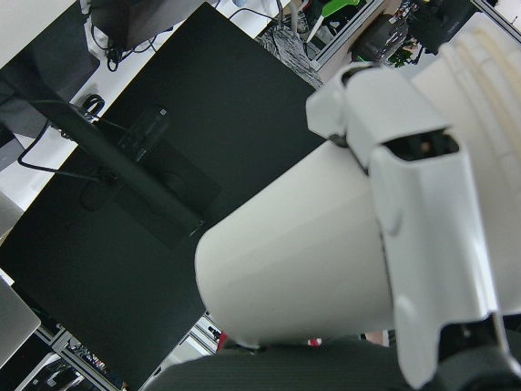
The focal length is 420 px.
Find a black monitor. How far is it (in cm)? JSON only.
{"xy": [92, 252], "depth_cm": 63.0}
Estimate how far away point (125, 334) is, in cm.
62.8
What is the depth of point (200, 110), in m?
0.626
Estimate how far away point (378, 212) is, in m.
0.086
